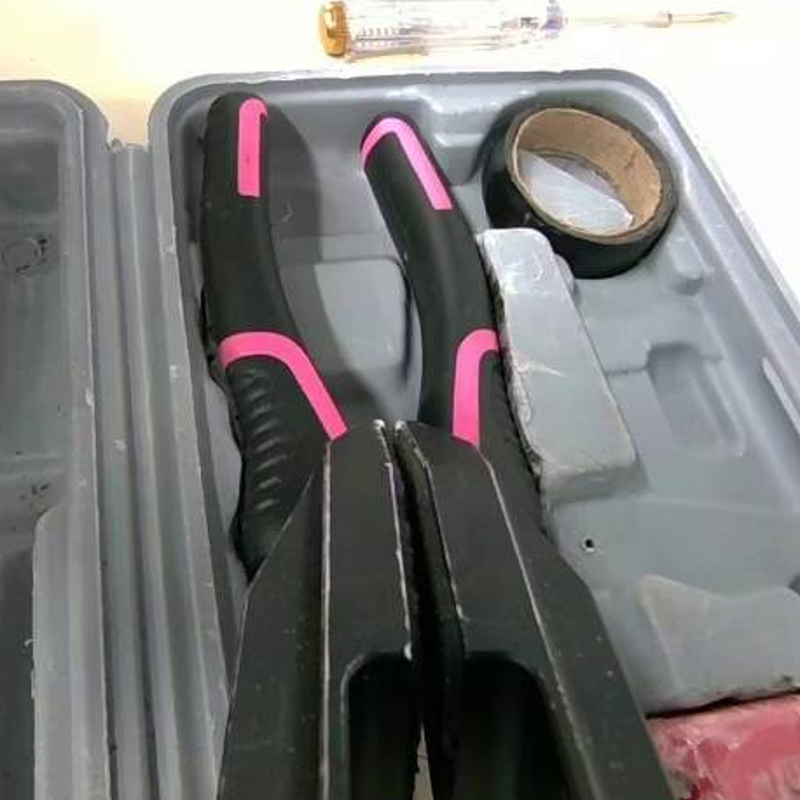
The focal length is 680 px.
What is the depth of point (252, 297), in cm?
11.2
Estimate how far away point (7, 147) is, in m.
0.122
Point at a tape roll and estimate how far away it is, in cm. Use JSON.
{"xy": [600, 250], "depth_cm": 13.5}
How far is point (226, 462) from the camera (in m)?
0.101
